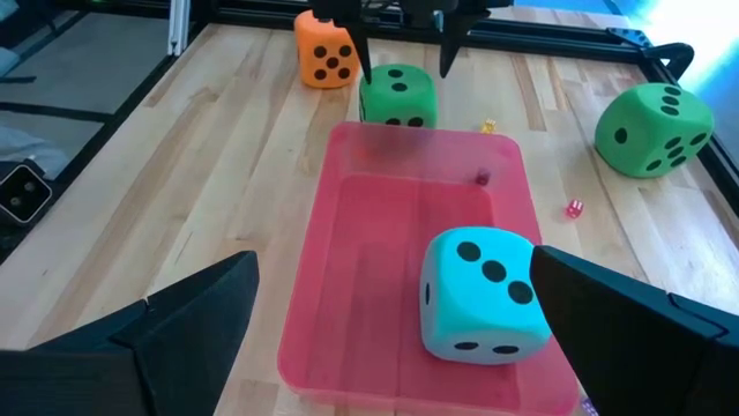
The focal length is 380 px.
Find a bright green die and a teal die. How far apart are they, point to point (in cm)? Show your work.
Bright green die: at (655, 125), depth ≈ 39.0 cm
Teal die: at (483, 322), depth ≈ 23.7 cm
Offset across the image ≈ 27.9 cm
Depth offset = 39.0 − 23.7 = 15.3 cm
Total distance = √(offset across the image² + depth offset²) = √(27.9² + 15.3²) = 31.8 cm
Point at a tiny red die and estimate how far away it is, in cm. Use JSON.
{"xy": [573, 209], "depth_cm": 39.5}
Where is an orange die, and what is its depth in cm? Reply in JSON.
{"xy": [327, 53], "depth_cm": 48.8}
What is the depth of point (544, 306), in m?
0.102
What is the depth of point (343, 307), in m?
0.323
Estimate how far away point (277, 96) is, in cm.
51.5
